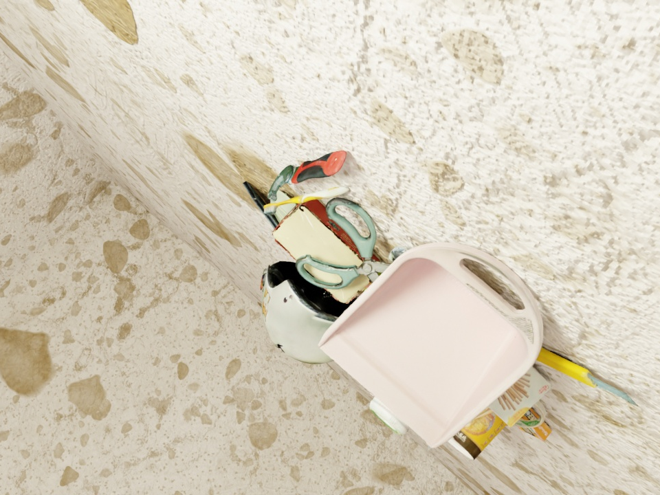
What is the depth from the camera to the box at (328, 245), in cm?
100.0
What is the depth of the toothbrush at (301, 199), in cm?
93.8
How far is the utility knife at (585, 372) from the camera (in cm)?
79.0
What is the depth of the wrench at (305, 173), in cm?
88.7
